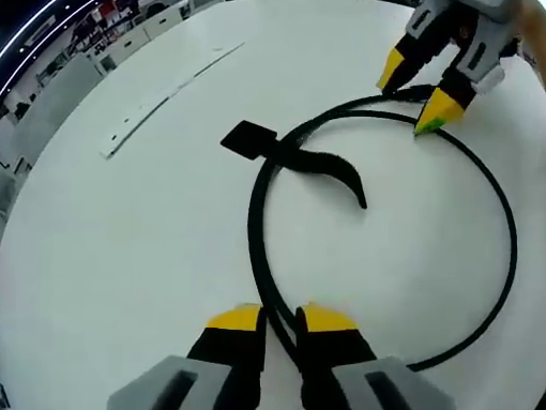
Judging by eye, point [213, 109] is 0.24 m from the camera.
In the real scene, point [358, 258] and point [158, 206] are separated by 0.17 m, point to point.
Point [158, 206] appears at a camera distance of 0.19 m.
